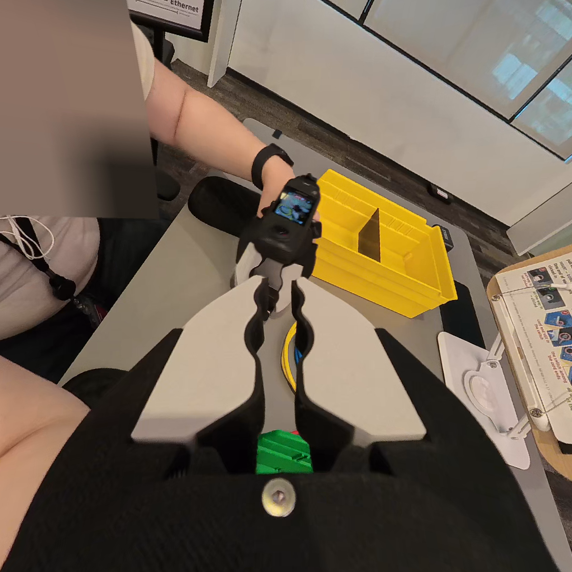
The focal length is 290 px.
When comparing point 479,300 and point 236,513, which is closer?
point 236,513

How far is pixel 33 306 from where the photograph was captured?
0.393 m

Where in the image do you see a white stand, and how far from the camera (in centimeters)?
(480, 391), 53.6 centimeters

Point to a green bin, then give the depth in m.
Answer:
(282, 450), 0.295 m

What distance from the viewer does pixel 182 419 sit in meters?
0.066

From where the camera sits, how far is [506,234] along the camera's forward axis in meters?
3.286

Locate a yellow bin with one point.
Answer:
(386, 249)

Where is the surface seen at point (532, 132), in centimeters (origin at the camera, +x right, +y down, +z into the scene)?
(219.8, -136.4, 266.6)

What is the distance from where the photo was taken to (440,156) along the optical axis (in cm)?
287.3

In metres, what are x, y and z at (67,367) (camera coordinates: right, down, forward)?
(-0.330, 0.125, 0.427)

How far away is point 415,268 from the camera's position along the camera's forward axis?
64.9 cm

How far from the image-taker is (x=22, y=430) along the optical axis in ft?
0.700

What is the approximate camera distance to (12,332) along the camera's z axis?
39.7 centimetres

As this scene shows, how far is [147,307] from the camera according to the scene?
1.272ft

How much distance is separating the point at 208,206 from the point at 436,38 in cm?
284.7

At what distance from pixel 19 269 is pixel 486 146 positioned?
347.7 centimetres

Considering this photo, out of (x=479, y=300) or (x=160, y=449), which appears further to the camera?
(x=479, y=300)

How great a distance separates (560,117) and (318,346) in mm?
3687

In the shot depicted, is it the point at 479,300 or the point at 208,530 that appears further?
the point at 479,300

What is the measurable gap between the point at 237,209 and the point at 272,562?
540 millimetres
